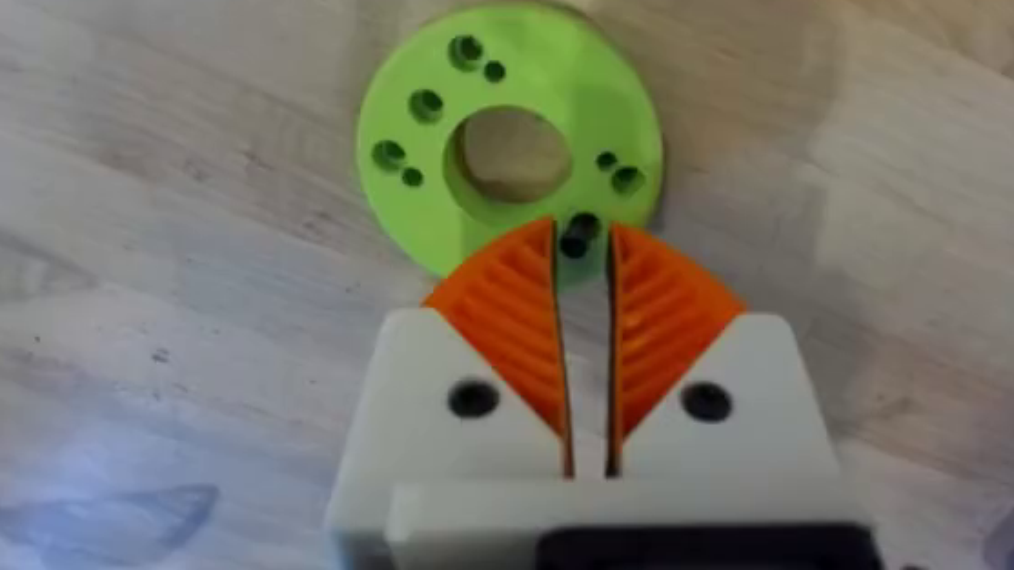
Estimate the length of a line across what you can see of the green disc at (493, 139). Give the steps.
Physical span ≈ 8.6 cm
Edge pixels: (360, 129), (661, 152)
Apparent span = √((661 - 360)² + (152 - 129)²) = 302 px
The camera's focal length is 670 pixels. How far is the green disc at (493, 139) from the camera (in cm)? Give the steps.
Distance = focal length × physical span / apparent span = 670 × 8.6 / 302 = 19.1 cm
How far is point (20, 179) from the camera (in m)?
0.221
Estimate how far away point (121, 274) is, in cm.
23.7
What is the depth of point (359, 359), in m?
0.249
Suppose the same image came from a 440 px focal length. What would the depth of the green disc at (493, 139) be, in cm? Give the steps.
Distance = focal length × physical span / apparent span = 440 × 8.6 / 302 = 12.5 cm
